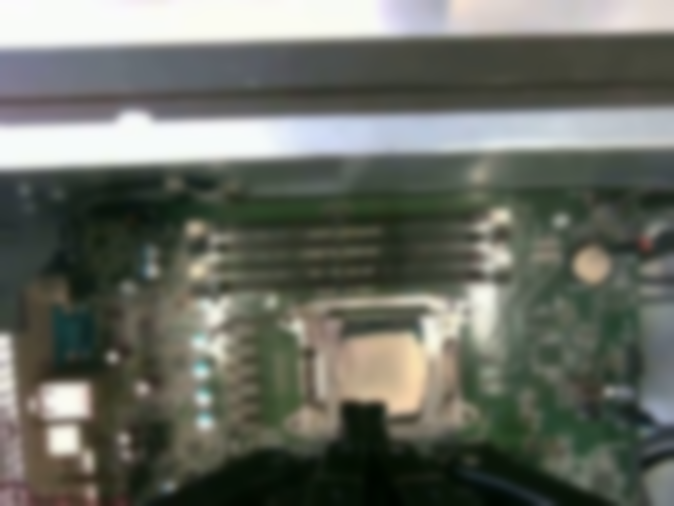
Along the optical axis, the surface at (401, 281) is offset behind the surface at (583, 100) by 14.9 cm.
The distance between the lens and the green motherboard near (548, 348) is 22.5 cm.
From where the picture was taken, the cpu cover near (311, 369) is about 21.6 cm away.
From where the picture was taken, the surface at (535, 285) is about 22.3 cm away.
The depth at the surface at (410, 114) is 6.8 cm.
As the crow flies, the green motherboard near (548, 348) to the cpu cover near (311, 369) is 12.8 cm.
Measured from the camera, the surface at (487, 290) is 22.2 cm away.
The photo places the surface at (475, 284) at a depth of 22.1 cm.
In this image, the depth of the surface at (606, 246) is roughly 22.3 cm.
